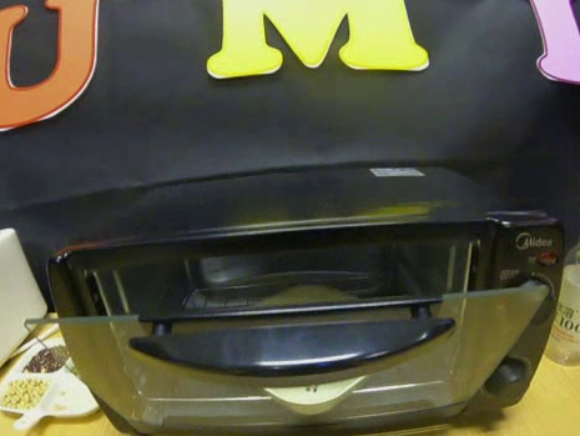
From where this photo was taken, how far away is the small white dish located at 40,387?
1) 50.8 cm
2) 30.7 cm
2
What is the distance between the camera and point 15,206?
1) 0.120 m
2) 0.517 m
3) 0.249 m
2
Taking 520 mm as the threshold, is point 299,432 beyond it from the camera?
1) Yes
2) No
2
